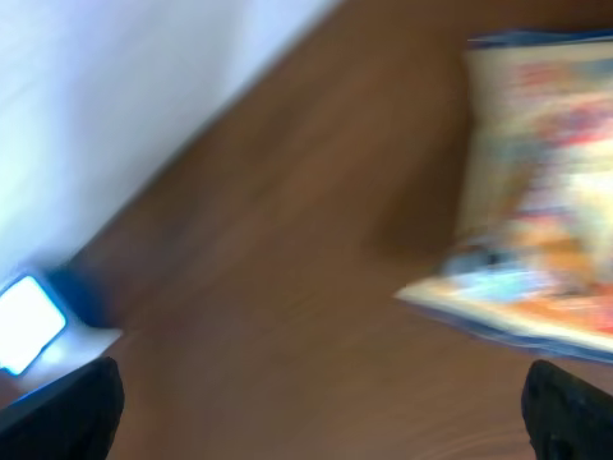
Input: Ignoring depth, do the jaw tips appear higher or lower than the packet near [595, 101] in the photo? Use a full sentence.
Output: The jaw tips are lower in the photo.
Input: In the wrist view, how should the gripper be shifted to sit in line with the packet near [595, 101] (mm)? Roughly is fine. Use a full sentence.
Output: To face the packet near [595, 101] head-on, the hand should translate 176 millimetres to the right and 36 millimetres up.
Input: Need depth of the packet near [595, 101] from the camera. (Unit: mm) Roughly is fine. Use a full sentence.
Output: The camera is separated from the packet near [595, 101] by 264 millimetres.
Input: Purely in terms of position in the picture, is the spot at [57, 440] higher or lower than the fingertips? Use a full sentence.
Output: In the picture, the spot at [57, 440] appears lower than the fingertips.
